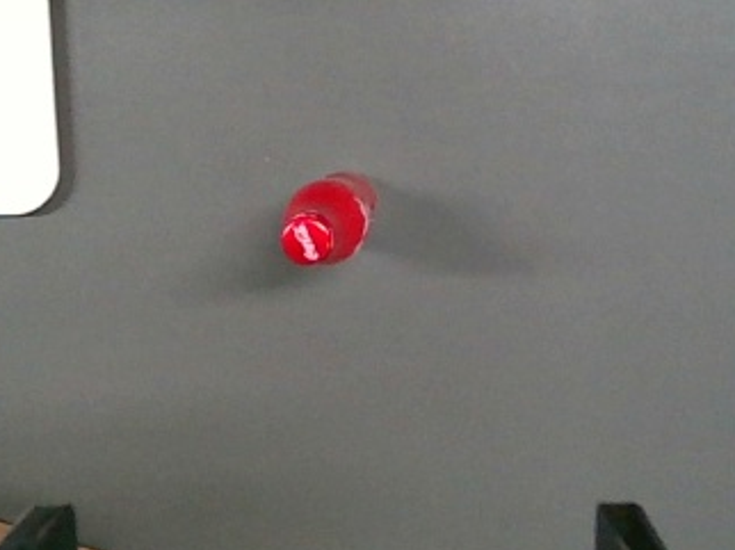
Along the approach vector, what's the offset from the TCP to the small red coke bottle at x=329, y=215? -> Roughly 0.332 metres.
